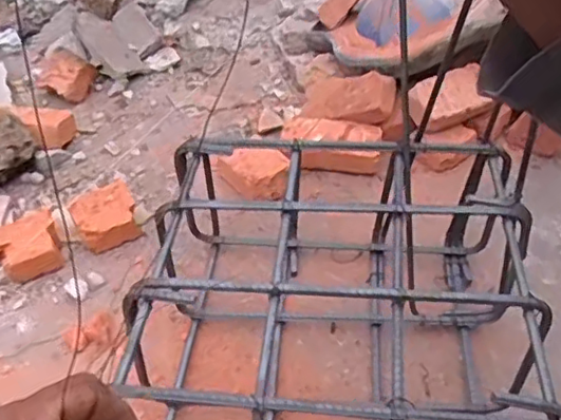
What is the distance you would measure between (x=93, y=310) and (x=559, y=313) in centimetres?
59.5

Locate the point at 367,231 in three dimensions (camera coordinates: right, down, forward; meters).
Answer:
(0.123, 0.031, 0.921)

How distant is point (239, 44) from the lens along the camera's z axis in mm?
1289

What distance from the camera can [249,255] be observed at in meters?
0.91

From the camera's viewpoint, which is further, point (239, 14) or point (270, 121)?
point (239, 14)

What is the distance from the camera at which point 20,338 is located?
0.81 m

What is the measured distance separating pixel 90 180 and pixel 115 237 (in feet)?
0.50

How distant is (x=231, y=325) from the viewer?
827 mm

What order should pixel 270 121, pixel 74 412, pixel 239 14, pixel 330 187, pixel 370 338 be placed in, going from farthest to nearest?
pixel 239 14
pixel 270 121
pixel 330 187
pixel 370 338
pixel 74 412

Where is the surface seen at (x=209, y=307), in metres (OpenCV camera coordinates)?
(-0.087, 0.120, 0.810)

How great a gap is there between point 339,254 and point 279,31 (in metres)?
0.58

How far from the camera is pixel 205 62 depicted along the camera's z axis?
1.24m

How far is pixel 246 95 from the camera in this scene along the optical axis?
1167 millimetres

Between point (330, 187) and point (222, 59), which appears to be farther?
point (222, 59)

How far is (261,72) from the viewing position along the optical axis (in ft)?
4.00

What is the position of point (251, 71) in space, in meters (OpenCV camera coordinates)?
(-0.053, -0.259, 1.221)

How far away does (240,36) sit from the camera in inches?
51.70

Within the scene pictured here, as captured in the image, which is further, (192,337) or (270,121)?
(270,121)

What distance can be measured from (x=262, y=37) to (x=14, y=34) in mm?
484

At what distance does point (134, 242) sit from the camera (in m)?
0.91

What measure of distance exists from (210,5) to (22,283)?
0.79 m

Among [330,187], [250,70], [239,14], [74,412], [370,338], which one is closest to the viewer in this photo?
[74,412]

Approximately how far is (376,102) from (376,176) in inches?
4.55
